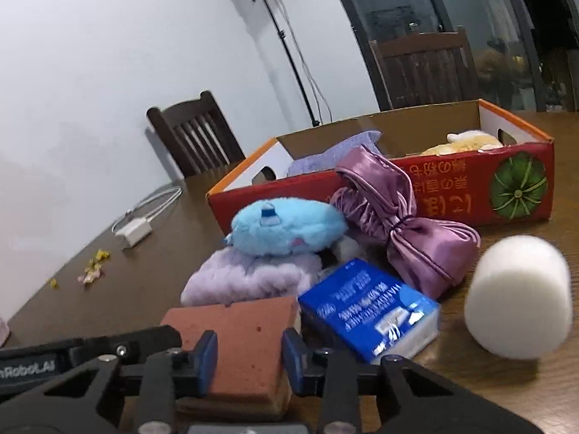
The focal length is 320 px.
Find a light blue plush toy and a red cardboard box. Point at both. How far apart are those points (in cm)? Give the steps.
Light blue plush toy: pixel (279, 227), depth ≈ 20.6 cm
Red cardboard box: pixel (502, 184), depth ≈ 17.9 cm
Offset in the image plane ≈ 18.0 cm
Depth offset = 20.6 − 17.9 = 2.7 cm
Straight-line distance = √(offset in the image plane² + depth offset²) = √(18.0² + 2.7²) = 18.2 cm
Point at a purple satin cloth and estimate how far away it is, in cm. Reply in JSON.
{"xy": [432, 253], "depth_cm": 16.6}
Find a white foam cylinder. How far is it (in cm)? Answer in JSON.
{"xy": [512, 322], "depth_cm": 10.8}
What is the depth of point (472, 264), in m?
0.168
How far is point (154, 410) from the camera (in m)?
0.063
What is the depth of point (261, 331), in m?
0.147
